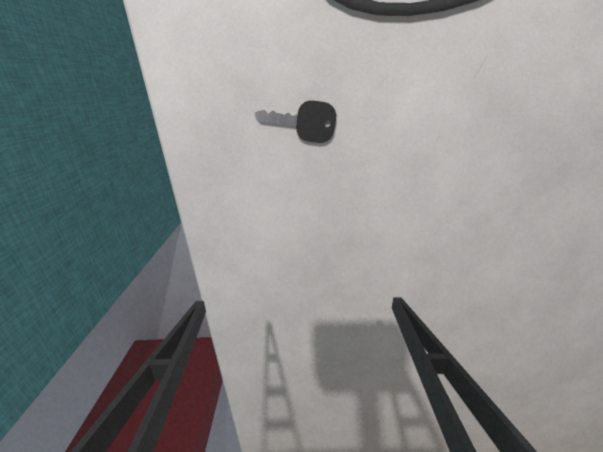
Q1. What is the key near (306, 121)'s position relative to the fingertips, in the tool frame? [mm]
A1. Right 6 mm, up 59 mm, forward 90 mm

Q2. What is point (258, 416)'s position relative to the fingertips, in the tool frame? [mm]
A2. Left 43 mm, down 241 mm, forward 96 mm

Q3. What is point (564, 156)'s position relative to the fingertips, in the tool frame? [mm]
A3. Right 172 mm, up 37 mm, forward 93 mm

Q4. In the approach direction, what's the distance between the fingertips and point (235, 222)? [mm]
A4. Approx. 95 mm

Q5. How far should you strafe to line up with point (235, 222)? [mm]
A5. Left 44 mm

